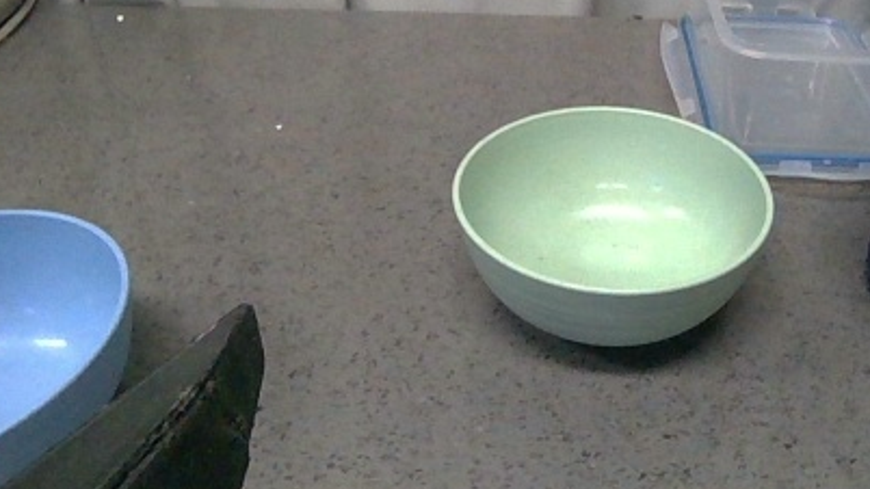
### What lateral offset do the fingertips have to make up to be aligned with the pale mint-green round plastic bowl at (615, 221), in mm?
35 right

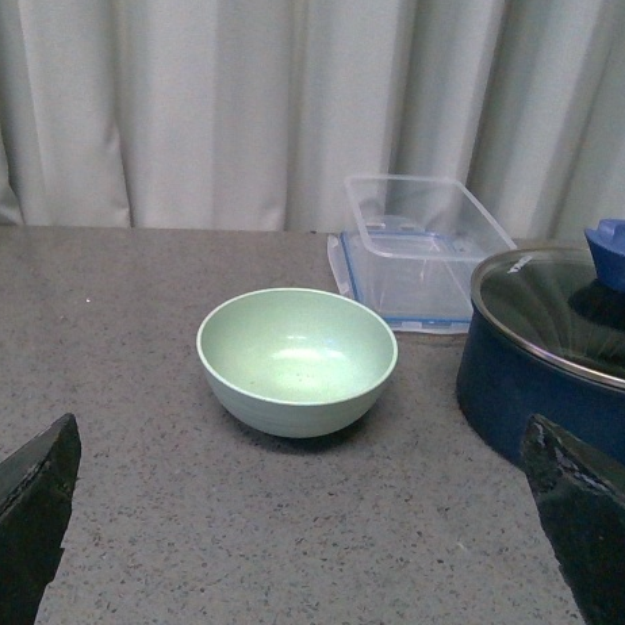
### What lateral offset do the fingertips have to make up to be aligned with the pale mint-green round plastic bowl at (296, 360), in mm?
32 right

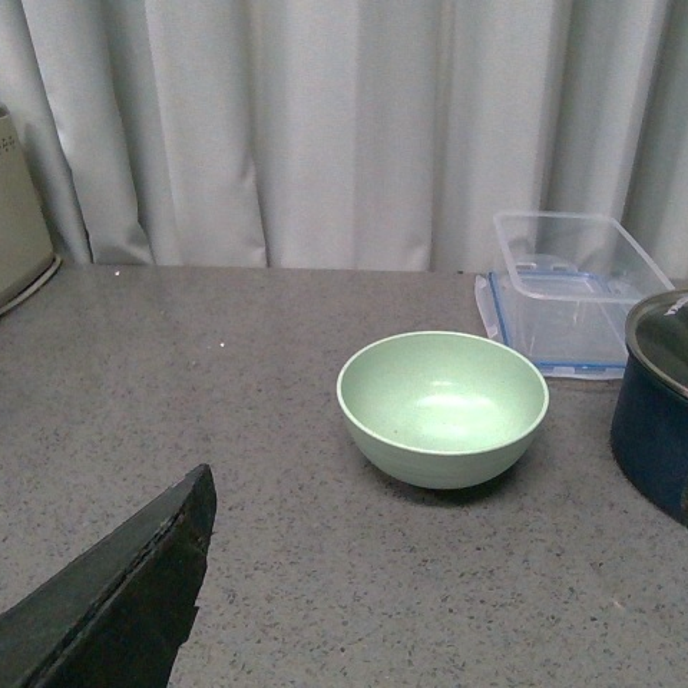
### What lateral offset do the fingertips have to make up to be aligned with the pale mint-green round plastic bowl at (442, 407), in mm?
30 right

